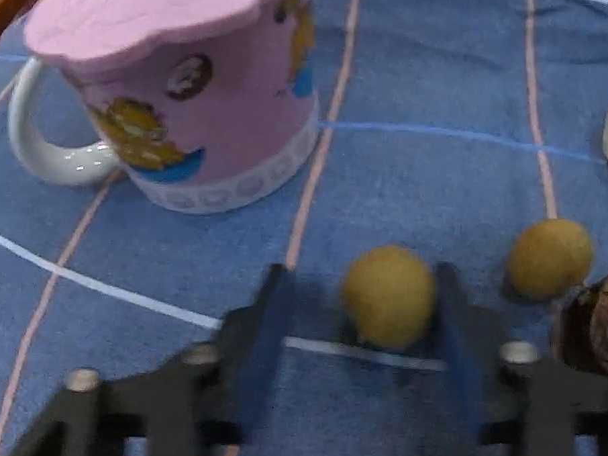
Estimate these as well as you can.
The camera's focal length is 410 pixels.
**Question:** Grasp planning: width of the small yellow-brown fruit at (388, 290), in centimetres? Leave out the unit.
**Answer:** 2.5

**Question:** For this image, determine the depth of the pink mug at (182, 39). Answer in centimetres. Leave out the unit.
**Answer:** 8.3

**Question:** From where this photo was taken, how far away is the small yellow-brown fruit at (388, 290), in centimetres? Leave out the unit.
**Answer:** 10.2

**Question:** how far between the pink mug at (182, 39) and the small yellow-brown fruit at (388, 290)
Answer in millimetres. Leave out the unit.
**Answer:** 79

